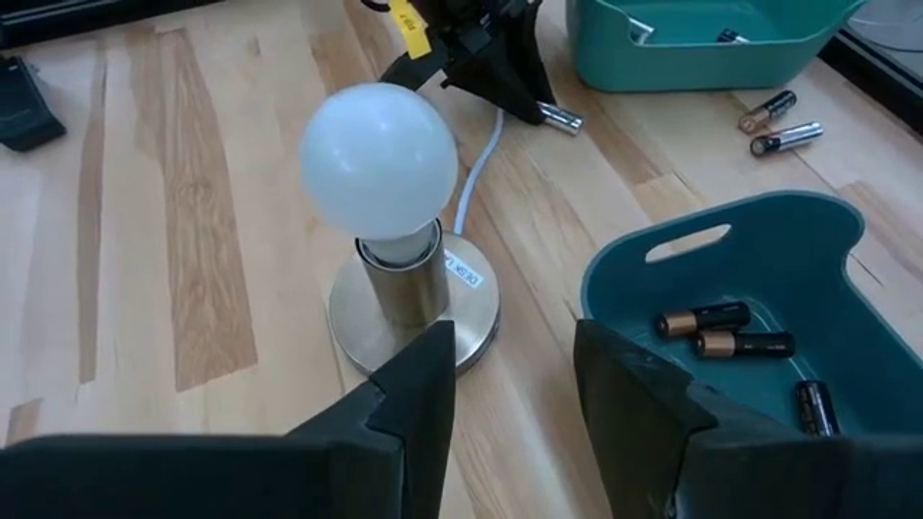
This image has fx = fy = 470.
If a printer prints this photo starting from its bottom edge, which of the black-and-silver battery at (793, 137) or the dark battery at (716, 343) gets printed first?
=> The dark battery
To push the black-and-silver battery at (793, 137) off the farther of the photo's left and right edges, which side of it do I poke, right or left?
=> Right
In the camera image, if the gripper moves a little to the right, is it moving toward or away from the black-and-silver battery at (793, 137)?
=> Toward
